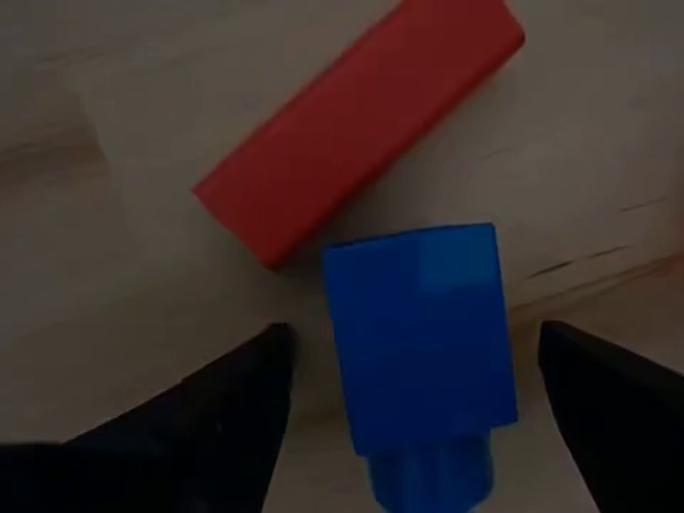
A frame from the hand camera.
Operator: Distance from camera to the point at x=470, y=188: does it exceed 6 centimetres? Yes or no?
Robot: Yes.
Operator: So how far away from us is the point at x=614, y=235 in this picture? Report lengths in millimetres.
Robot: Looks like 113 millimetres.
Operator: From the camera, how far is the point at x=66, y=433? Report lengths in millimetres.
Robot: The camera is 111 millimetres from the point at x=66, y=433.
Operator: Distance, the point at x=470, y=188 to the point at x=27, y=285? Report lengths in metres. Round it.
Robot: It's about 0.10 metres.
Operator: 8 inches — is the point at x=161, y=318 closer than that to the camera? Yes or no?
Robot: Yes.
